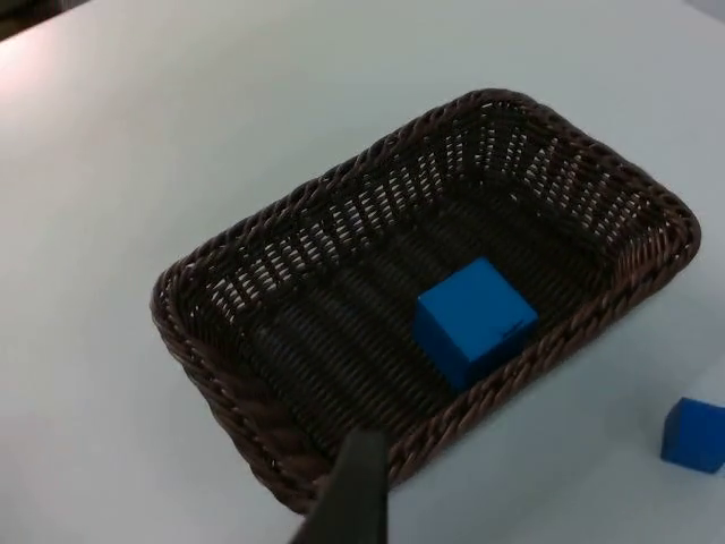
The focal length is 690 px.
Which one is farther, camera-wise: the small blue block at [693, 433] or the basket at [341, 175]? The basket is the more distant one.
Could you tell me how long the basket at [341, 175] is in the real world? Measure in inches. 12 inches or so.
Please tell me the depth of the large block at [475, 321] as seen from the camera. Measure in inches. Depth: 15 inches.
